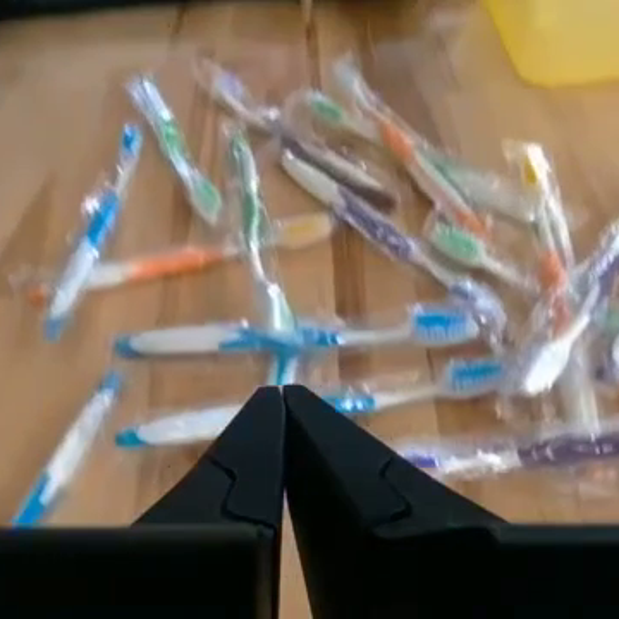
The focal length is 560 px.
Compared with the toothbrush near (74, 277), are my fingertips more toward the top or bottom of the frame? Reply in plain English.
The fingertips are closer to the bottom edge than the toothbrush near (74, 277).

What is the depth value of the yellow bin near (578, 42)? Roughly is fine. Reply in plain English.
The range from the camera to the yellow bin near (578, 42) is 36 centimeters.

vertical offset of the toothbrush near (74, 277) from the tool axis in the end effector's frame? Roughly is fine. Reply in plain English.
The up/down offset of the toothbrush near (74, 277) from the tool axis, in the gripper's own frame, is 4 centimeters down.

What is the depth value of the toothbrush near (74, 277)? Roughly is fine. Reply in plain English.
The range from the camera to the toothbrush near (74, 277) is 32 centimeters.

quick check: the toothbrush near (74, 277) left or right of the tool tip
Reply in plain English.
In the photo, the toothbrush near (74, 277) is found to the left of the gripper.

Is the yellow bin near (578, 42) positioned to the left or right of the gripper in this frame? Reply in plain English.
In the photo, the yellow bin near (578, 42) is found to the right of the gripper.

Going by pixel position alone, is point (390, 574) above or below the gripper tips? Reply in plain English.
In the photo, point (390, 574) is below the gripper tips.

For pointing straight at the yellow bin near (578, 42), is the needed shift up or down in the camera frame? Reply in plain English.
As shown by the wrist cam, the gripper reaches the yellow bin near (578, 42) in aim by moving up.

